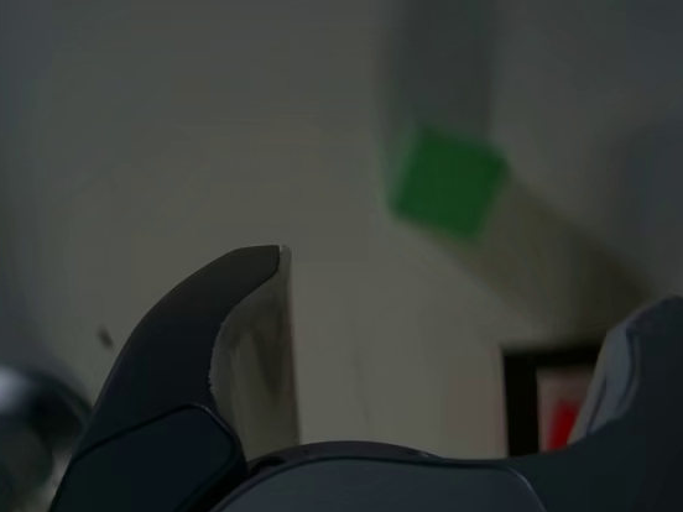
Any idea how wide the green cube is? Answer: About 0.048 m
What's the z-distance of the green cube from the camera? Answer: About 0.242 m
